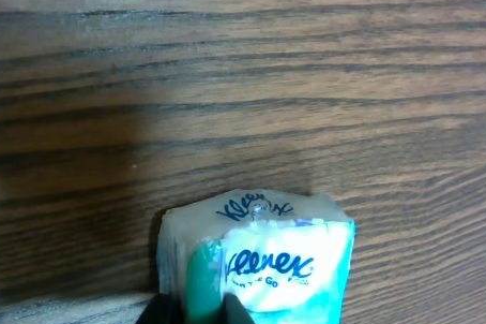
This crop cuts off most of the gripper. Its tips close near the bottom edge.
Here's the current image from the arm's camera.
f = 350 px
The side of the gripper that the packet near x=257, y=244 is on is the right.
